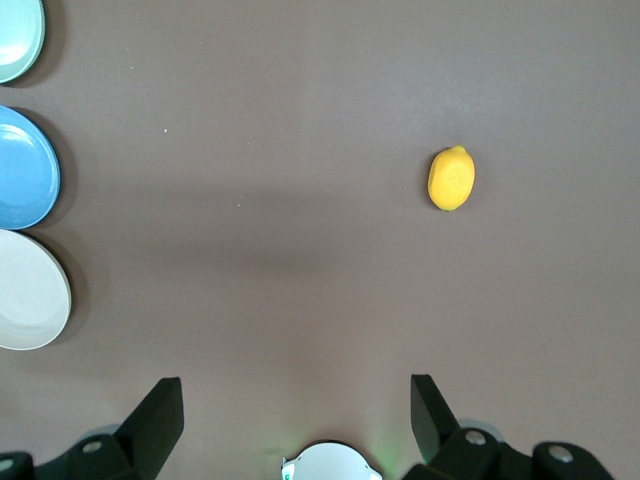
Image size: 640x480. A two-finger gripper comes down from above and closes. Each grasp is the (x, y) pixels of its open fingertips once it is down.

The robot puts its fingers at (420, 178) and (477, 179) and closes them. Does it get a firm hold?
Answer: Yes

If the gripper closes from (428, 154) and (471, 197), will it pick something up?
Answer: Yes

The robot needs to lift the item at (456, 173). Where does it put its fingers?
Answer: [[421, 177], [475, 179]]

